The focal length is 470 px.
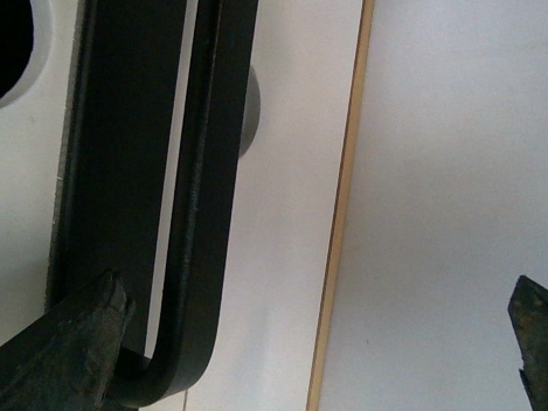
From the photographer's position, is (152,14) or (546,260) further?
(546,260)

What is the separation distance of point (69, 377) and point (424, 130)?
22.5 centimetres

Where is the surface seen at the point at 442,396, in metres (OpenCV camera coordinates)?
(0.088, 0.100, 0.240)

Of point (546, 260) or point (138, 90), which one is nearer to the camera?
point (138, 90)

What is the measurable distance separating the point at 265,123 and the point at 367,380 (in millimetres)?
160

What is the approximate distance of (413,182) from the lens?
25.6cm

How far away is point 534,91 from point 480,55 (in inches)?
1.33

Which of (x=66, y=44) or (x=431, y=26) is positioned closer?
(x=66, y=44)

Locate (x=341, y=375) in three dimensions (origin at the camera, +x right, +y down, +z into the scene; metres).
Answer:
(0.040, 0.099, 0.270)

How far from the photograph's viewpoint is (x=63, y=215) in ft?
0.324

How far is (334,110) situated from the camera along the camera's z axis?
0.248m

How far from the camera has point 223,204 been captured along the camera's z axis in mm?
103

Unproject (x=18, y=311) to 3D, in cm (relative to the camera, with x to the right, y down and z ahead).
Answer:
(-5.7, 2.3, 10.0)

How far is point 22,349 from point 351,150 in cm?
22.3

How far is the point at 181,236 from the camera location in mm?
97

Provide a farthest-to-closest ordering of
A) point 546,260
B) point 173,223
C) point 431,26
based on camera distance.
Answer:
point 431,26, point 546,260, point 173,223

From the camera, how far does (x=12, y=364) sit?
6.8 centimetres

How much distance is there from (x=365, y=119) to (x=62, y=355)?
23.1cm

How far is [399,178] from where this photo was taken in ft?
0.854

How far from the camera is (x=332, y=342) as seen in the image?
0.901ft

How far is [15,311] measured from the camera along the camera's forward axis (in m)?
0.099

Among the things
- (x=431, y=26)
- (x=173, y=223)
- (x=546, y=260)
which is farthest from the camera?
(x=431, y=26)
